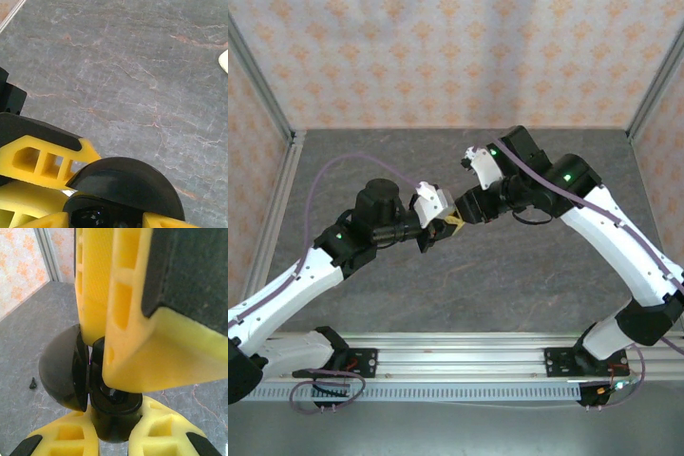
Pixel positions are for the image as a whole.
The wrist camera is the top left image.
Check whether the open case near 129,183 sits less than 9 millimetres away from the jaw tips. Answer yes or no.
No
